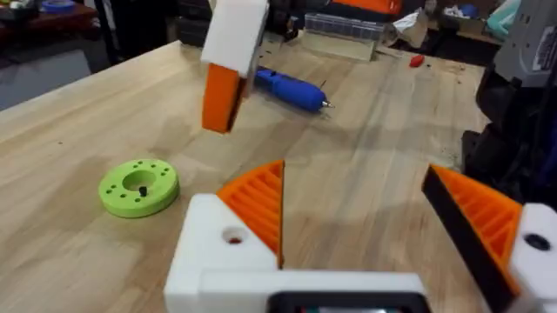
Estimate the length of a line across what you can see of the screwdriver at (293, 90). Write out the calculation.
Physical size ≈ 4.7 cm
Opposite edges: (289, 104), (298, 79)
Size in the image = √((298 − 289)² + (104 − 79)²) = 27 px
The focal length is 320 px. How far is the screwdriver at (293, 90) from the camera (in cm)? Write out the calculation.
Depth = focal length × physical size ÷ size in the image = 320 × 4.7 ÷ 27 = 55.7 cm
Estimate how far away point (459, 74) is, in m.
0.781
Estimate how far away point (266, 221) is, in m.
0.150
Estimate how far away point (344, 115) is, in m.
0.583
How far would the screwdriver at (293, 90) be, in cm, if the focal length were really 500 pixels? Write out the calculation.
Depth = focal length × physical size ÷ size in the image = 500 × 4.7 ÷ 27 = 87.0 cm
